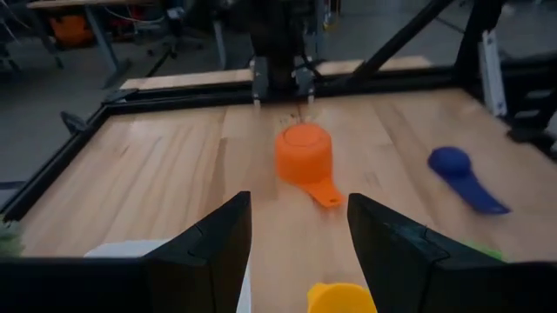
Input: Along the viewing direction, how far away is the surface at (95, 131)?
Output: 51.7 cm
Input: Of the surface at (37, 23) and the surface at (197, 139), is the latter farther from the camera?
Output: No
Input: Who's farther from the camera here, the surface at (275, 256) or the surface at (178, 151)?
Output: The surface at (178, 151)
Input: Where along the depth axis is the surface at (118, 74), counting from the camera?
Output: 293.6 cm
